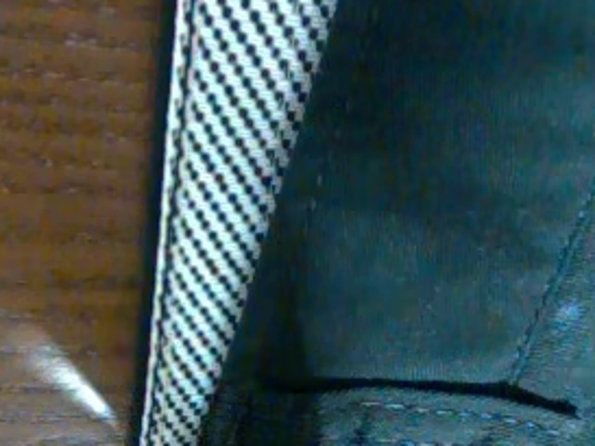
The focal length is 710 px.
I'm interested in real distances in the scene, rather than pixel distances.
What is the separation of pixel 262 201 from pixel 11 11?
34 millimetres

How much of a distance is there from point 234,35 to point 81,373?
0.144 feet

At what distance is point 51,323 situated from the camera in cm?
8.1

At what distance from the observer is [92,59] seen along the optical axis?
0.238ft

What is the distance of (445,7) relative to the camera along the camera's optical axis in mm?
85

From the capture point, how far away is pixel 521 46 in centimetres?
9.0

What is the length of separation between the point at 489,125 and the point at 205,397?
0.051 m

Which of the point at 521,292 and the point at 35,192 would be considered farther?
the point at 521,292

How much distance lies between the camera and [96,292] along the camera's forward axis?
0.268 feet

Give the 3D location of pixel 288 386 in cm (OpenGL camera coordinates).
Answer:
(-0.1, -2.2, -9.5)

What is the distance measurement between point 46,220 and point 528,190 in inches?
2.44

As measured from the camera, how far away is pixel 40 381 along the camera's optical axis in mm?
83

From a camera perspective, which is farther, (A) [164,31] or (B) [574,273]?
(B) [574,273]

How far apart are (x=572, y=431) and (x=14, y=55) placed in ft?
0.318

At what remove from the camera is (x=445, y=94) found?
89 mm

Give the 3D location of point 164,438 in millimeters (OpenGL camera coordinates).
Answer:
(-18, -29, -91)

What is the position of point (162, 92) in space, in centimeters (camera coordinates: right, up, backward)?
(-1.5, 1.4, -7.6)

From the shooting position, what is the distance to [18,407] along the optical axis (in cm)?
8.4

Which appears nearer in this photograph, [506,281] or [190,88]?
[190,88]

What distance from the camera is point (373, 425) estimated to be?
10.0cm

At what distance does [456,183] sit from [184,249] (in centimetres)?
3.6
